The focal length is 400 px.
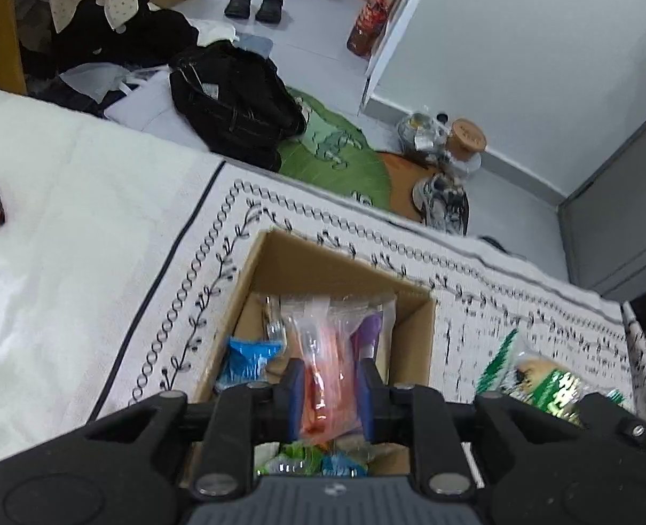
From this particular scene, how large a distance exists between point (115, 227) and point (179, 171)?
0.101m

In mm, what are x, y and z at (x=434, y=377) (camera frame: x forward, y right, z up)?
(383, 114, -118)

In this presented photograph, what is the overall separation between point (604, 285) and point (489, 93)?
0.762 metres

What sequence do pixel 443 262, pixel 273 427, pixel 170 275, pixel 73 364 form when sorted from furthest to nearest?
pixel 443 262, pixel 170 275, pixel 73 364, pixel 273 427

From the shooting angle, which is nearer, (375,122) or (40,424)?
(40,424)

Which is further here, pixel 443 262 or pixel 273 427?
pixel 443 262

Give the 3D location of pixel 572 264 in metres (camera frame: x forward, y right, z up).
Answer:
(1.282, 0.937, -0.001)

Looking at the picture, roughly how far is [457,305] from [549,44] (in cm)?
106.5

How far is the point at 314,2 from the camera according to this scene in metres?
1.765

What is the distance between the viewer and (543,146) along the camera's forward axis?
1270 mm

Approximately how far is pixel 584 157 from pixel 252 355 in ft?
4.889

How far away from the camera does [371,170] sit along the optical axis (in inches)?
46.72

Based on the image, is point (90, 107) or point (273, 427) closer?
point (273, 427)

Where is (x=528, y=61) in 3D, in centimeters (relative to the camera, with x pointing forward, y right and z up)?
(103.6, 65.5, 65.5)

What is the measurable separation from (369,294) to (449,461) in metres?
0.271

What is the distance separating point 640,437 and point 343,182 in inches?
41.62

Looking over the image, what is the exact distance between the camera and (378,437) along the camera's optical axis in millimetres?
96

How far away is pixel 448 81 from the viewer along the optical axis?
119.5cm

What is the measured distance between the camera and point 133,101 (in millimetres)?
872

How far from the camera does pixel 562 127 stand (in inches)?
46.43

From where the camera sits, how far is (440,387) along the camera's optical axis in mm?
379

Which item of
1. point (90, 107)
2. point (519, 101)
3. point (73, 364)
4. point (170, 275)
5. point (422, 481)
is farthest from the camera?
point (519, 101)

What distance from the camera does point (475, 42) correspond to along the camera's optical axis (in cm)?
104.9
